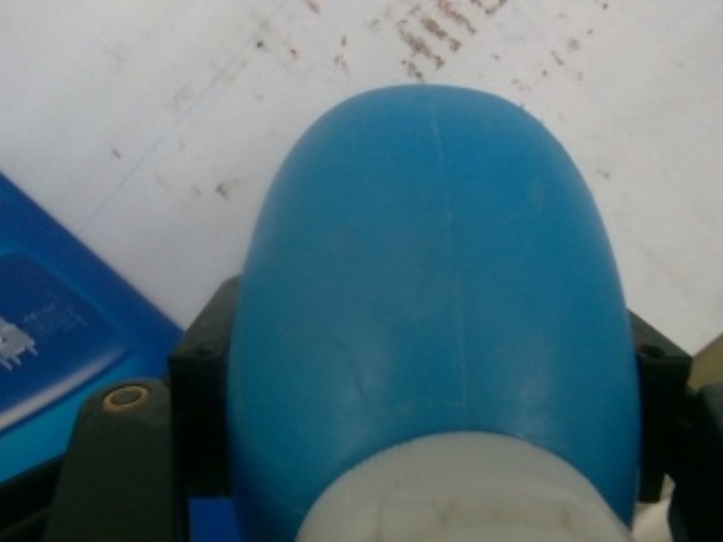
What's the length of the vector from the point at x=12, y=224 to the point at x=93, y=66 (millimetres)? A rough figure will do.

about 89 millimetres

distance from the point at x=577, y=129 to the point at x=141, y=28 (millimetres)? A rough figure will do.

about 231 millimetres

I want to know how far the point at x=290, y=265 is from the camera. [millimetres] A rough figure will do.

about 73 millimetres

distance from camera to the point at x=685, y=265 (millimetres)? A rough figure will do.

about 281 millimetres

